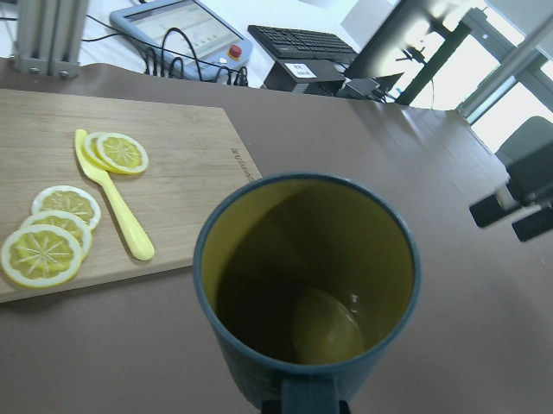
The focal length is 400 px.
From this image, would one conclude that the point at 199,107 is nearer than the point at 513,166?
No

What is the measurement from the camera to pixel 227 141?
569mm

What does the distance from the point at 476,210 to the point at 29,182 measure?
39.8 cm

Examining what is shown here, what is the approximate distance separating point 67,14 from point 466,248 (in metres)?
0.74

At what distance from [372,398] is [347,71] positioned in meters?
0.71

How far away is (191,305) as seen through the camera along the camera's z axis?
402 mm

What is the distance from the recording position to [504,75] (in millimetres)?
1138

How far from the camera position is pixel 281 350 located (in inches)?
7.32

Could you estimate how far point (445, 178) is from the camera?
92.6 cm

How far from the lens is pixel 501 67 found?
113.4cm

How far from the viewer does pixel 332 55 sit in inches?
49.18

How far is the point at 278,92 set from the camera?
766mm

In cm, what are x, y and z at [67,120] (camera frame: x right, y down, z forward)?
(-23.1, -9.9, 44.4)

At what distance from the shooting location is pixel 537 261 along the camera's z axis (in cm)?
91.5

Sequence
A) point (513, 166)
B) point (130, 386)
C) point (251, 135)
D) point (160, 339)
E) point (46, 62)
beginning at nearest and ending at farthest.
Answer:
1. point (513, 166)
2. point (130, 386)
3. point (160, 339)
4. point (46, 62)
5. point (251, 135)

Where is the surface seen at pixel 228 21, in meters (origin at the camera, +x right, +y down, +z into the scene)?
(-0.130, -0.506, 1.077)

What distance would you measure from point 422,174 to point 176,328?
2.207ft

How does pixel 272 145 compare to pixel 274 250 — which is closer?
pixel 274 250

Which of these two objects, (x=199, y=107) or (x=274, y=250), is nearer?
(x=274, y=250)

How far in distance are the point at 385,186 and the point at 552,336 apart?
0.41m

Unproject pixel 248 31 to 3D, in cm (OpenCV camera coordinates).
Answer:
(-7.8, -49.0, 110.5)

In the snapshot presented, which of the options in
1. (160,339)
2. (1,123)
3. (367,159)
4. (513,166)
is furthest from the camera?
(367,159)

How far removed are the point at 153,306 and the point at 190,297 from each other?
4.0 centimetres
